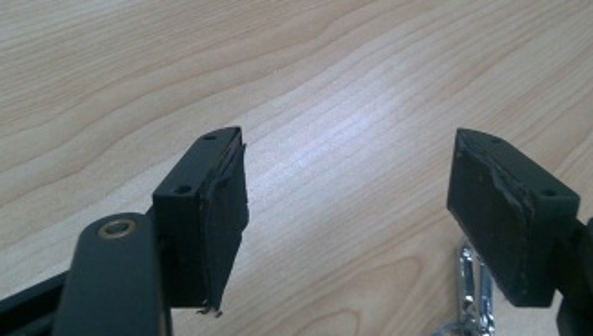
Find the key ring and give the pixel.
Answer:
(470, 315)

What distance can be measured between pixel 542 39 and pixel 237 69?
204 millimetres

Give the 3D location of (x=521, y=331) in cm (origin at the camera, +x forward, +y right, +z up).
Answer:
(16.3, 9.6, -7.0)

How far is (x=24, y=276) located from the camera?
14.6cm

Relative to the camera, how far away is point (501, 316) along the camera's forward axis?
0.539 feet

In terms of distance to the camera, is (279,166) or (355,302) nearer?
(355,302)

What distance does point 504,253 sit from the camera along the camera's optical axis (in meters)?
0.082

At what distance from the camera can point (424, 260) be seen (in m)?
0.170

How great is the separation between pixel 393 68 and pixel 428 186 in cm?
7.2

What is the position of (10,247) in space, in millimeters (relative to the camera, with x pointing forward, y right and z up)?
(149, -103, -29)

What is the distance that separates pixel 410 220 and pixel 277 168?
65 mm

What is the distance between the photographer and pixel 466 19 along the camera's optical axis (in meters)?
0.246

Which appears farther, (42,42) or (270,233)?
(42,42)

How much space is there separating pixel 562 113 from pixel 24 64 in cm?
28.2

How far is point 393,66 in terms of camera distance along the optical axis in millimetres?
217

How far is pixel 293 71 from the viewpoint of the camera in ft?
0.670

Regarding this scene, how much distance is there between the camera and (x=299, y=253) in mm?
164

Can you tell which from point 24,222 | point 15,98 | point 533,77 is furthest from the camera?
point 533,77
